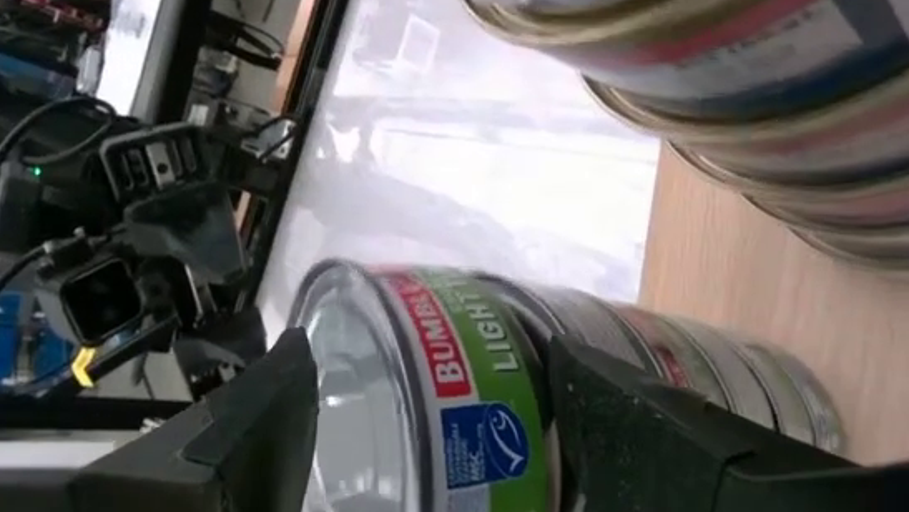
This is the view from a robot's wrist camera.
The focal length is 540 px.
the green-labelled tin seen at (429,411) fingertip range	2 cm.
